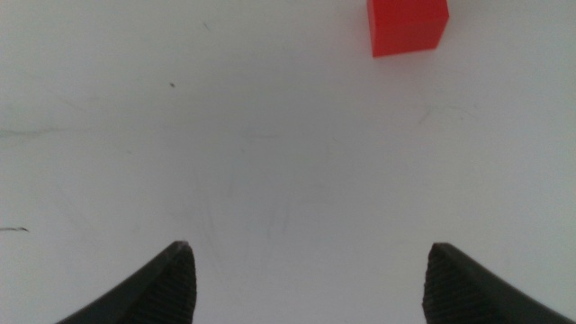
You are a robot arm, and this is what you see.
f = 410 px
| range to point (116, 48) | 14.3 inches. |
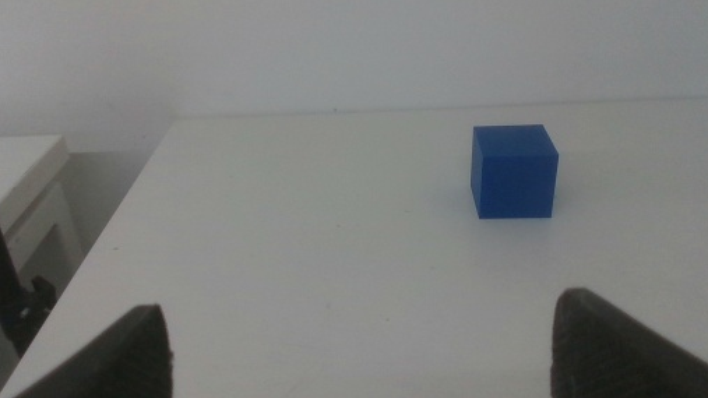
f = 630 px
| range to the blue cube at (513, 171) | 17.5 inches. |
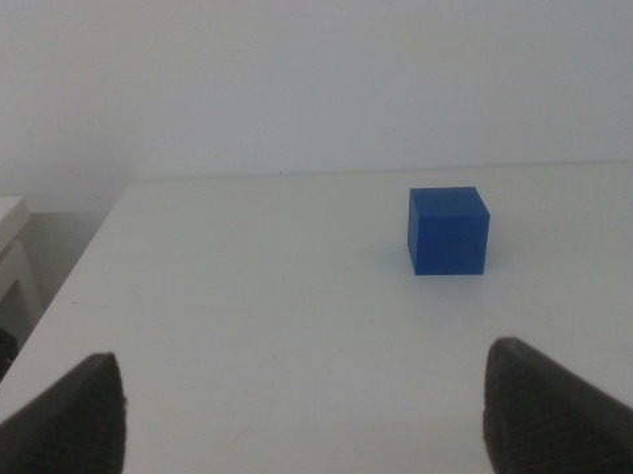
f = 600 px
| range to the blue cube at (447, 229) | 17.6 inches. |
